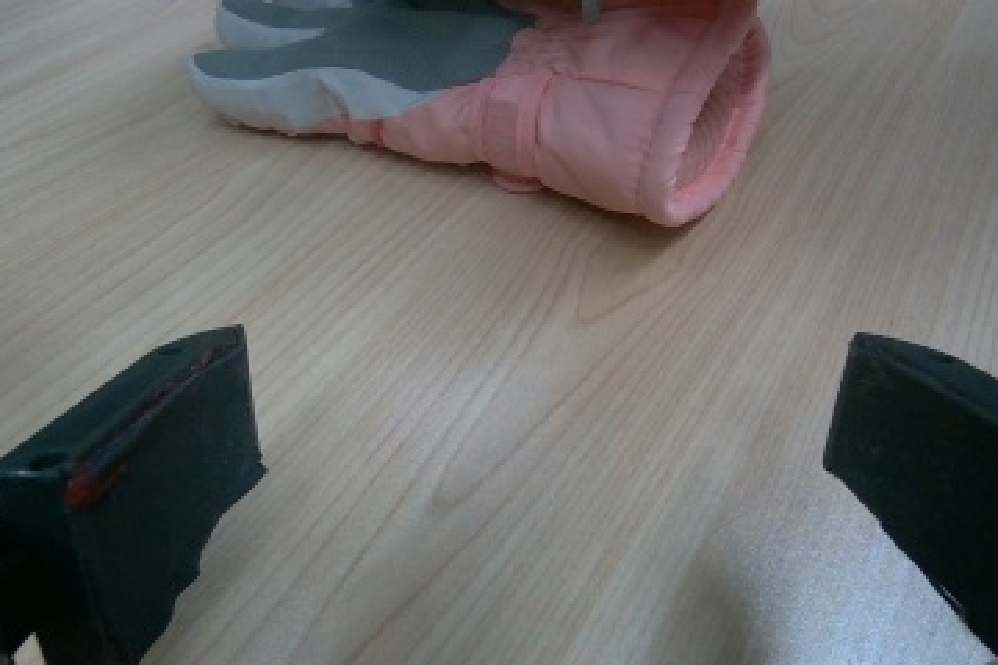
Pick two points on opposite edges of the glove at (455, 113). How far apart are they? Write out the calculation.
Real size: about 18.1 cm
Edges: (220, 113), (760, 113)
Size in pixels = 760 - 220 = 540 px
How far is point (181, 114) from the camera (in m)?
0.232
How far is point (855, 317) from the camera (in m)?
0.146
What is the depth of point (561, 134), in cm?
15.9
